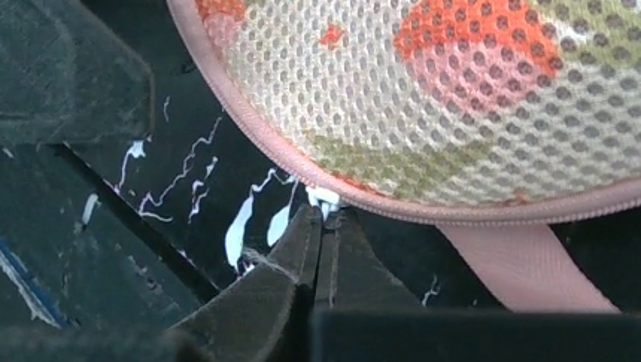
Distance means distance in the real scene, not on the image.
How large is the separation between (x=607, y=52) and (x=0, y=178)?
0.311m

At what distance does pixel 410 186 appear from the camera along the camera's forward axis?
124 mm

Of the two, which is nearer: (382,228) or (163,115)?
(382,228)

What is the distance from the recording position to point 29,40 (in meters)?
0.100

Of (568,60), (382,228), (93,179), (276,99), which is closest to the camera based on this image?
(568,60)

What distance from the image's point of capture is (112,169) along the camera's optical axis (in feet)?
0.885

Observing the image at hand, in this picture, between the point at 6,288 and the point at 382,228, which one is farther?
the point at 6,288

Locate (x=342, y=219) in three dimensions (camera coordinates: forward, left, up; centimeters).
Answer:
(13.5, -0.5, -0.8)

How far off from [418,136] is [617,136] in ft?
0.113

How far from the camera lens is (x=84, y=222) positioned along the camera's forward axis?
0.286 m

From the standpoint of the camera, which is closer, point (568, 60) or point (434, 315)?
point (434, 315)

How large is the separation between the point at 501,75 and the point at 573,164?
20 millimetres

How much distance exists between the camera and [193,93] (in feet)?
0.779

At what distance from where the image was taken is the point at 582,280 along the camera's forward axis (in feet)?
0.498

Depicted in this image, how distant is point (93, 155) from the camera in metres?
0.277

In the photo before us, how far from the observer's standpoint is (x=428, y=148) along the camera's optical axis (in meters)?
0.118

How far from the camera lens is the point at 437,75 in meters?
0.112

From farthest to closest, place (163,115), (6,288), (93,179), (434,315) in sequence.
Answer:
1. (6,288)
2. (93,179)
3. (163,115)
4. (434,315)

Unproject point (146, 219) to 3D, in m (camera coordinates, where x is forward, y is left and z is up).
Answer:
(0.257, 0.067, -0.015)

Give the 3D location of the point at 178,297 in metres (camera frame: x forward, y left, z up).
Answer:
(0.250, 0.053, -0.043)

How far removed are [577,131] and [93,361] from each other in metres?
0.091

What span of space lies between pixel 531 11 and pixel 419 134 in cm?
3.0

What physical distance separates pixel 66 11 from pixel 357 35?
0.170 ft
